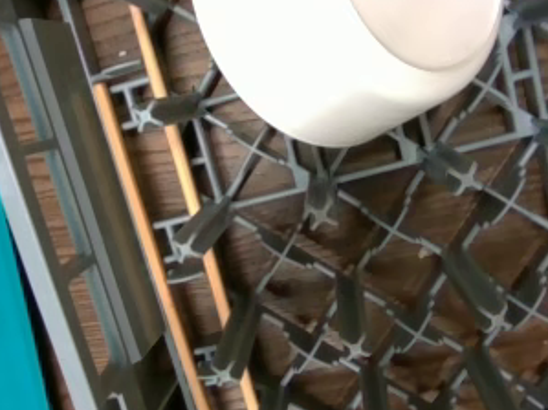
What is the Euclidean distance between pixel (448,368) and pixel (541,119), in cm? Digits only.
13.5
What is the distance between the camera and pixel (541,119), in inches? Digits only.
10.6
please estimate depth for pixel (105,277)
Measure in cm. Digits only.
26.3
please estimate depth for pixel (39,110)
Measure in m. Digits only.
0.249
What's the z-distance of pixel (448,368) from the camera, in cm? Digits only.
31.4
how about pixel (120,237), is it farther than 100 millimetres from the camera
Yes
